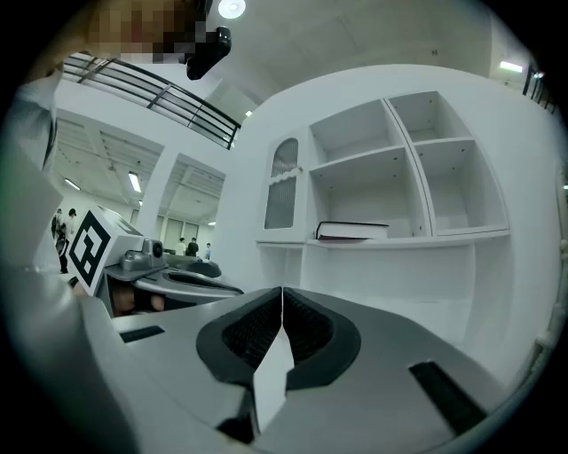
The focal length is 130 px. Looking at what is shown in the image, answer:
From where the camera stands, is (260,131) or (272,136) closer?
(272,136)

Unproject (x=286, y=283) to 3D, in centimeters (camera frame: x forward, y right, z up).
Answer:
(77.4, 1.2, -35.6)

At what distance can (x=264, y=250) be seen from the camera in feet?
2.25

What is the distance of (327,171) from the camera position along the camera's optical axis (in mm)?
552

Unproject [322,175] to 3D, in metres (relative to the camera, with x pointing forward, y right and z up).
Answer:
(0.585, 0.176, 0.228)

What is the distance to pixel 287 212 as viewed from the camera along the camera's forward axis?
58.4 cm

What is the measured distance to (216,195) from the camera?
3020 mm

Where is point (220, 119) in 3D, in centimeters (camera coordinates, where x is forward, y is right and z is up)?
(214.2, -128.1, 212.4)

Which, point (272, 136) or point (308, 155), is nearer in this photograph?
point (308, 155)

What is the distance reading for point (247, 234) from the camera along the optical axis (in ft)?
4.03

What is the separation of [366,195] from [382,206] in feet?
0.30

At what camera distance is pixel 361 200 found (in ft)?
2.01

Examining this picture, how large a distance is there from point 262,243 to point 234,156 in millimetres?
1935

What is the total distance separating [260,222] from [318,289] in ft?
1.40

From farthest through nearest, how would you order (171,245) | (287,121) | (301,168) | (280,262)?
(171,245) > (287,121) > (280,262) > (301,168)

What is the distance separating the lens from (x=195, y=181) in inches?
94.31

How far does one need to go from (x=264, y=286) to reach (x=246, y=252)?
22.14 inches

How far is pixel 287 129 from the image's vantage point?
1.19 metres

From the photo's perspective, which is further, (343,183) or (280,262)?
(280,262)

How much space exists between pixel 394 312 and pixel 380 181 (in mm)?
594

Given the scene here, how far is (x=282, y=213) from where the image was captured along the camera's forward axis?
1.976ft

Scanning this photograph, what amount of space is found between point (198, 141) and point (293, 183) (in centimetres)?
203.5

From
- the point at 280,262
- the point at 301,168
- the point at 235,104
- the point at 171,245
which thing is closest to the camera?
the point at 301,168
